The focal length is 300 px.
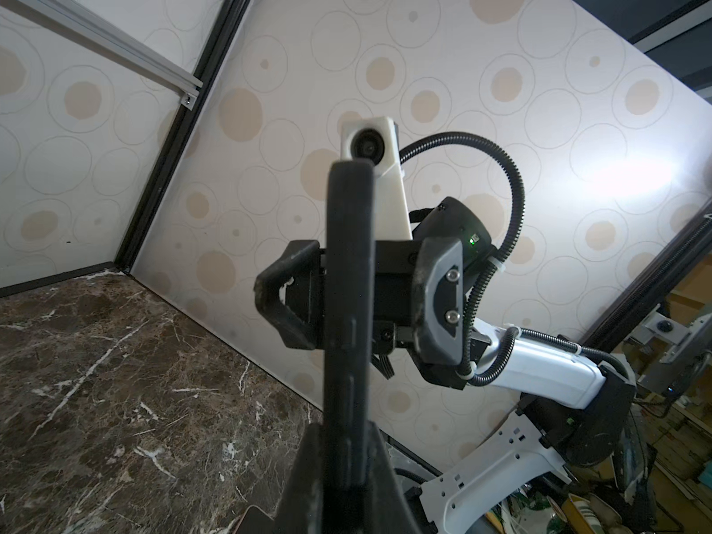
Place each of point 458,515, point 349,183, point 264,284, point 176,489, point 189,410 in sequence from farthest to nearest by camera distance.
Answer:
point 189,410
point 458,515
point 176,489
point 264,284
point 349,183

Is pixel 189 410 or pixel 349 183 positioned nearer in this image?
pixel 349 183

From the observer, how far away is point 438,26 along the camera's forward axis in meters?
0.607

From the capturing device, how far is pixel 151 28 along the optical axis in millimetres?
486

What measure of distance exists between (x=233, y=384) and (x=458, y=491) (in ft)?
1.442

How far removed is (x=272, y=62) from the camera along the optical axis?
24.99 inches

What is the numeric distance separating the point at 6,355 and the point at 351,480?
1.962ft

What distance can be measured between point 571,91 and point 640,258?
0.359 metres

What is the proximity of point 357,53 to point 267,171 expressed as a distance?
0.983 feet

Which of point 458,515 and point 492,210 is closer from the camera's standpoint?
point 458,515

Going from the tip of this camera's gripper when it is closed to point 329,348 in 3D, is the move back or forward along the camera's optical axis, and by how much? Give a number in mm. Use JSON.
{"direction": "back", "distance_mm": 26}

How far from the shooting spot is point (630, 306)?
2.191 ft

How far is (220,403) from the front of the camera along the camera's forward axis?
1.806ft

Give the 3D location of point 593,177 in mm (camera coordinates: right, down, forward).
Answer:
(486, -172, 644)

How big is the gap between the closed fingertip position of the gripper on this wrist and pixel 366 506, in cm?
3.0

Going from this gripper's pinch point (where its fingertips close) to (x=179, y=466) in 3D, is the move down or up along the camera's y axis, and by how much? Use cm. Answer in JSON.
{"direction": "down", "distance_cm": 22.3}

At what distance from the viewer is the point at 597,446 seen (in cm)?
37.6

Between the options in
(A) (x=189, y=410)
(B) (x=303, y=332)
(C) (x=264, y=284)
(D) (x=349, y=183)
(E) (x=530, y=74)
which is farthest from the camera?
(E) (x=530, y=74)

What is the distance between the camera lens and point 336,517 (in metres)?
0.069

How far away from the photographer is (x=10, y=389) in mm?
368

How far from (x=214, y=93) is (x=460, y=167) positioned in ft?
1.852

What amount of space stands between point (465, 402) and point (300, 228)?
0.572 m

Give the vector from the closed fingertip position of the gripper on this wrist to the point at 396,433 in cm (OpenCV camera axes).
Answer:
(10.9, 35.6, 69.7)

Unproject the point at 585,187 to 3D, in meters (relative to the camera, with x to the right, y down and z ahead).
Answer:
(0.473, -0.155, 0.649)

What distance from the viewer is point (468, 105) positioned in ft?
2.073

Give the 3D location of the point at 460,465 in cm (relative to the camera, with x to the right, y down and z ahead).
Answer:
(15.3, 27.4, 45.0)

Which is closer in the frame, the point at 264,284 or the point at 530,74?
the point at 264,284
